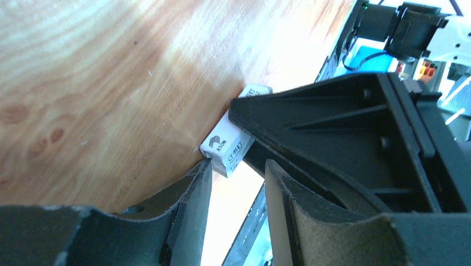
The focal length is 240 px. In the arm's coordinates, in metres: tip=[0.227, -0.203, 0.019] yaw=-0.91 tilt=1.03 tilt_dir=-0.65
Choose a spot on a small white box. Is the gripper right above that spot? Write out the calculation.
Small white box: at (226, 144)
Spot straight below the gripper: (214, 152)
Offset right in the image ≈ -0.006 m, ignoring height (the point only appears right of the landing spot because of the viewpoint)
Offset up in the image ≈ 0.017 m
Image right, in the arm's axes = (cos(yaw), sin(yaw)) = (cos(-0.91), sin(-0.91)) = (0.614, -0.790)
Image up, in the arm's axes = (-sin(yaw), cos(yaw)) = (0.790, 0.614)
Move = offset right × image right + offset up × image up = -0.006 × (0.614, -0.790) + 0.017 × (0.790, 0.614) = (0.010, 0.015) m
Goal = tip + move = (0.227, -0.203) + (0.010, 0.015) = (0.237, -0.188) m
Length of the move = √(0.010² + 0.015²) = 0.018 m
Lined up (within 0.02 m)? 0.018 < 0.02, so yes
